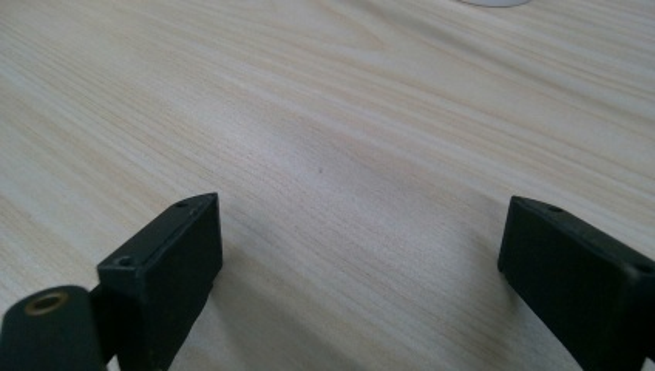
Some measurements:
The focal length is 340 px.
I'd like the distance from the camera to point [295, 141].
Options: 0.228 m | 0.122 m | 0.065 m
0.122 m
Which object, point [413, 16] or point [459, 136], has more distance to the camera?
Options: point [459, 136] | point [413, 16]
point [413, 16]
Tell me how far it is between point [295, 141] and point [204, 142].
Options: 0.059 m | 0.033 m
0.033 m
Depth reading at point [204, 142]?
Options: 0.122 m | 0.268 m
0.122 m
